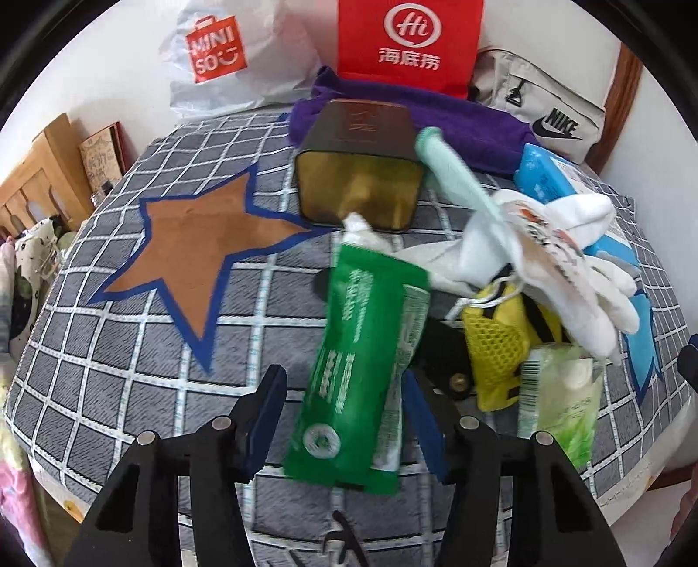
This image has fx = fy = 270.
Question: Please give distance of the spot at pixel (x=550, y=209) from the spot at pixel (x=343, y=422). In centimeters, please.
Answer: 18.8

Question: Can you measure the spot at pixel (x=279, y=255) to the spot at pixel (x=143, y=258) in centimeters?
Answer: 11.6

Question: The spot at pixel (x=550, y=209) and the spot at pixel (x=143, y=258): how much farther off is the second one in centimeters?
Answer: 2.7

Question: Depth estimate for the spot at pixel (x=250, y=441), please. In centimeters, please.
Answer: 6.7

